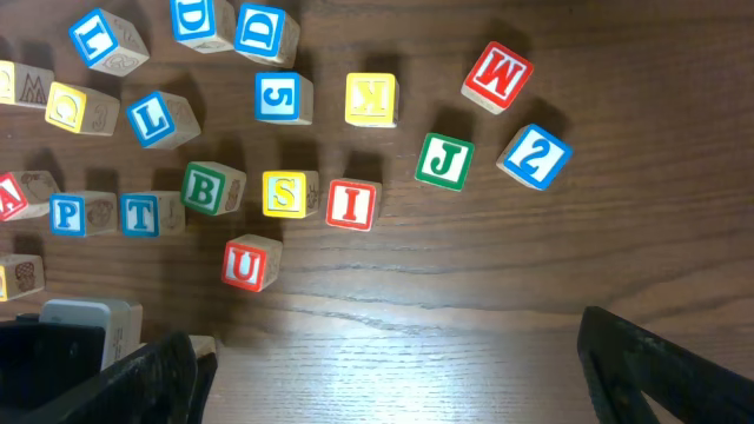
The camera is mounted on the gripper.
the red-framed cube near (355, 196) - width: 3.3 cm
distance camera to the blue block near (92, 35): 26.1 cm
the yellow block near (66, 101) depth value: 27.0 cm
